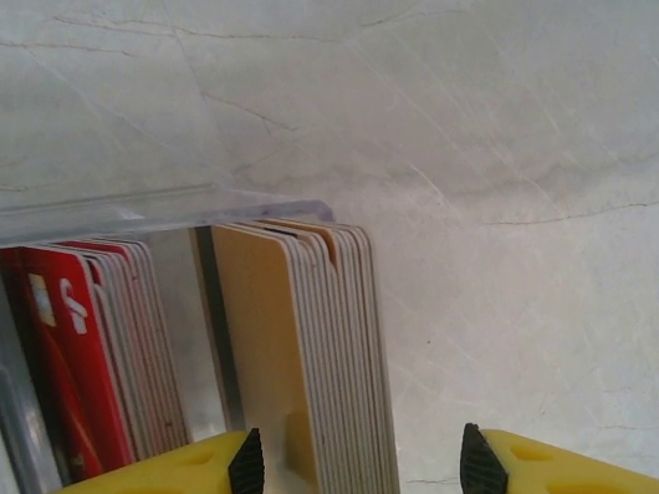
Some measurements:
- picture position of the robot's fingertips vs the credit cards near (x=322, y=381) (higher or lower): lower
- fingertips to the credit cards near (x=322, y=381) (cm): 2.0
